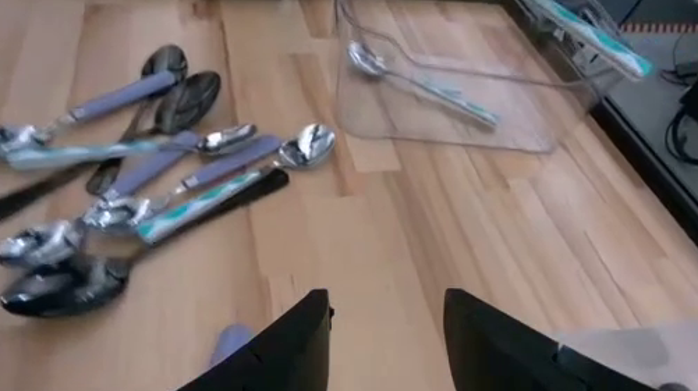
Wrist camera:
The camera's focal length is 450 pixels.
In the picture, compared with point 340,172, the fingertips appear lower.
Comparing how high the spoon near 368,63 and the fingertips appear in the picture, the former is higher.
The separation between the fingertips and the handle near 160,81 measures 36.9 cm.
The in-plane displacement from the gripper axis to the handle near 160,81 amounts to 17.8 cm left and 3.8 cm up.
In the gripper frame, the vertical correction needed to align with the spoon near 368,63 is 5.2 cm up.
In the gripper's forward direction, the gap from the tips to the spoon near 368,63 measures 38.5 cm.
